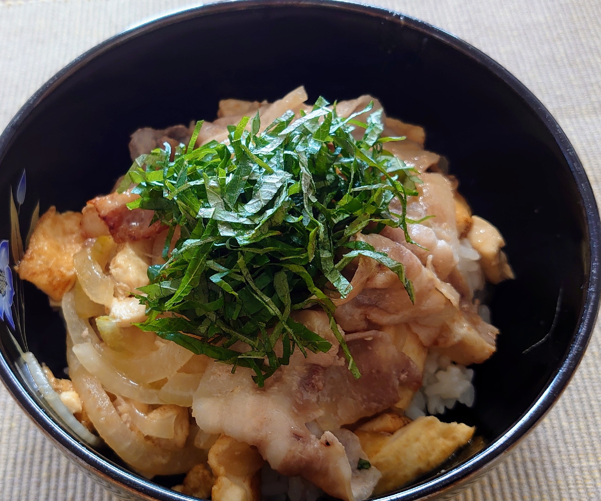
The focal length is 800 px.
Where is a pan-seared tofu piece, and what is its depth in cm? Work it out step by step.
Location: (412, 449)
Opposite edges: (372, 464), (473, 428)
Apparent size = sqrt((473 - 372)**2 + (464 - 428)**2) = 107 px
True size ~ 2.4 cm
Depth = focal length * true size / apparent size = 800 * 2.4 / 107 = 17.9 cm
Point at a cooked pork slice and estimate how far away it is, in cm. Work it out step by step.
Location: (306, 404)
Opposite edges: (205, 431), (417, 373)
Apparent size = sqrt((417 - 205)**2 + (431 - 373)**2) = 220 px
True size ~ 4.9 cm
Depth = focal length * true size / apparent size = 800 * 4.9 / 220 = 17.8 cm
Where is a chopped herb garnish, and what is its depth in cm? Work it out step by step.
Location: (267, 233)
Opposite edges: (155, 332), (381, 124)
Apparent size = sqrt((381 - 155)**2 + (332 - 124)**2) = 307 px
True size ~ 6.8 cm
Depth = focal length * true size / apparent size = 800 * 6.8 / 307 = 17.7 cm
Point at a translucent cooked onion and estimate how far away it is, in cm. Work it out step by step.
Location: (127, 437)
Opposite edges: (69, 369), (182, 473)
Apparent size = sqrt((182 - 69)**2 + (473 - 369)**2) = 154 px
True size ~ 3.5 cm
Depth = focal length * true size / apparent size = 800 * 3.5 / 154 = 18.2 cm
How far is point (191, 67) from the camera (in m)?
0.22
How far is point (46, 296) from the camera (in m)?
0.20
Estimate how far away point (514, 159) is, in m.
0.21
